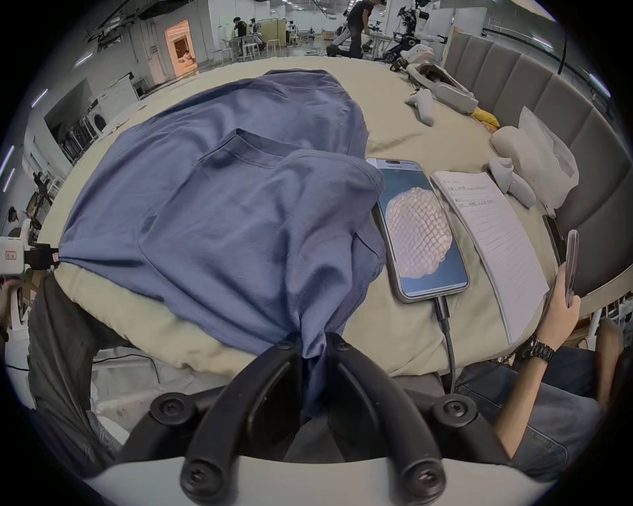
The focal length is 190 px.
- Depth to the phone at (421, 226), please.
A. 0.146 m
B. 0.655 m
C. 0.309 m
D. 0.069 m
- A
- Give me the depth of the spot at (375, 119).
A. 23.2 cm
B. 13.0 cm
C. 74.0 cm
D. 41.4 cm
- A
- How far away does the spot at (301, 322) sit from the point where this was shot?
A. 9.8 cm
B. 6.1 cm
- A
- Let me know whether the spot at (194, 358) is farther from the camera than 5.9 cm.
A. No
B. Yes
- B
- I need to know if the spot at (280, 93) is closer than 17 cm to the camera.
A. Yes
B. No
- B
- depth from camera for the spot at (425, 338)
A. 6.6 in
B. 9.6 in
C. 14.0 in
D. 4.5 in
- D
